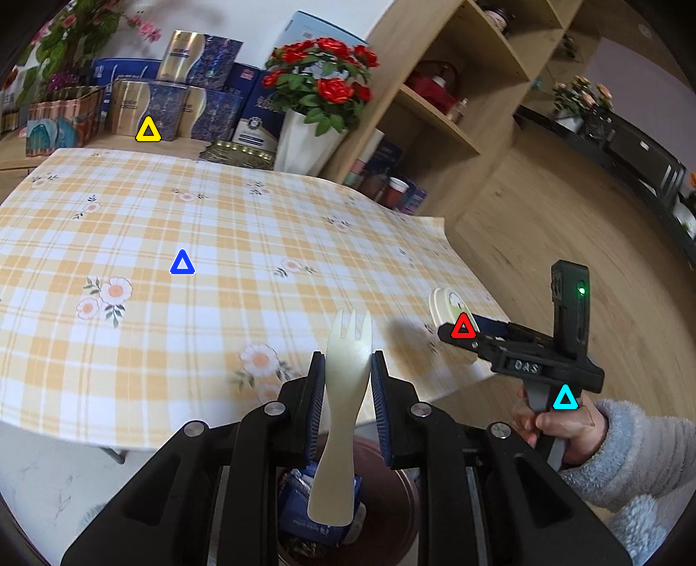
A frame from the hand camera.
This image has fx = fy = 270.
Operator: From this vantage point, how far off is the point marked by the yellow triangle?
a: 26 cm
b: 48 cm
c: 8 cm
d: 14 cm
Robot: b
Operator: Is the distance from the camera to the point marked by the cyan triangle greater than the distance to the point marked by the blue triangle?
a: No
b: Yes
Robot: a
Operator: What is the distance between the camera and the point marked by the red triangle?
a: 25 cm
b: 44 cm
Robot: a
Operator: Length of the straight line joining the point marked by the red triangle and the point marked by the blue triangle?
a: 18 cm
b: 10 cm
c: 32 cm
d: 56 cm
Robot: c
